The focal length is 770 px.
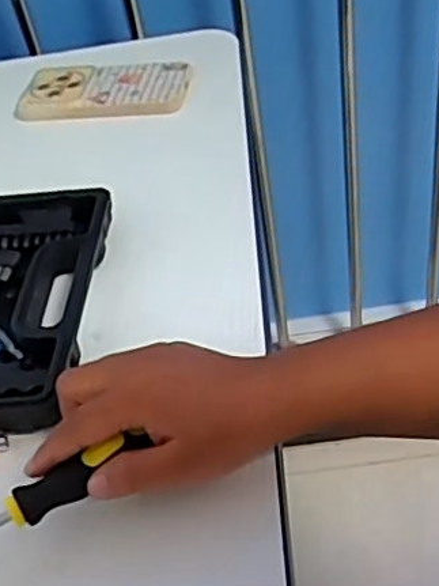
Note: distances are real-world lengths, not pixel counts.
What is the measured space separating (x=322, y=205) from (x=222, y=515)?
38.42 inches

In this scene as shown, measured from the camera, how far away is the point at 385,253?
135.7cm

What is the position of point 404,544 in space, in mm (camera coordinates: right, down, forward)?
(302, 410, 1215)

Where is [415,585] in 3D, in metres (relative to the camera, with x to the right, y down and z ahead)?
(0.320, 0.477, 1.211)

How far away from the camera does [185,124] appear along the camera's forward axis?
29.04 inches

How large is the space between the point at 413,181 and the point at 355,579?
667mm

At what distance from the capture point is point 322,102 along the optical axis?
1.23m

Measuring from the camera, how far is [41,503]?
390 mm

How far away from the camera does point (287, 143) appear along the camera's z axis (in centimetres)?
126.4

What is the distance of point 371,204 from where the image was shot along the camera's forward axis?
1.33 meters

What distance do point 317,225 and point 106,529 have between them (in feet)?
3.22

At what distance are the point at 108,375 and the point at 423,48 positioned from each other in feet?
3.17

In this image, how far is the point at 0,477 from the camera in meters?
0.43

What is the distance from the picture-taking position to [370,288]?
136.7 cm

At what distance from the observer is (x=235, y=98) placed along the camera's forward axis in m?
0.76

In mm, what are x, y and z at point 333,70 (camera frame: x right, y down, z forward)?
(176, -335, 1210)

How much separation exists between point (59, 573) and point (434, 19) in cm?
101.2
